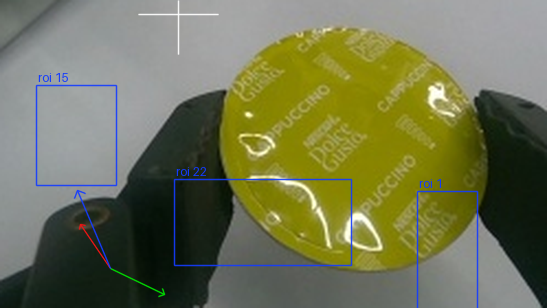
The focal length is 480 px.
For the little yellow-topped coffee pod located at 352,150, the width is 5 centimeters.
